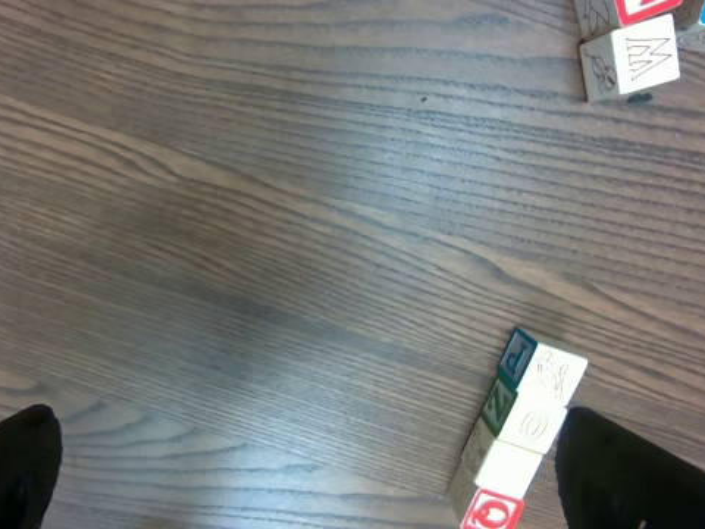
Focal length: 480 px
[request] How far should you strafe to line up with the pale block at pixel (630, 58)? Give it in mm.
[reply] right: 159mm
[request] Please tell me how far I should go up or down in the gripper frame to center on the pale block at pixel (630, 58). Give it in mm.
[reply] up: 62mm
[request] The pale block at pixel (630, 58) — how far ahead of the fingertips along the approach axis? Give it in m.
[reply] ~0.177m
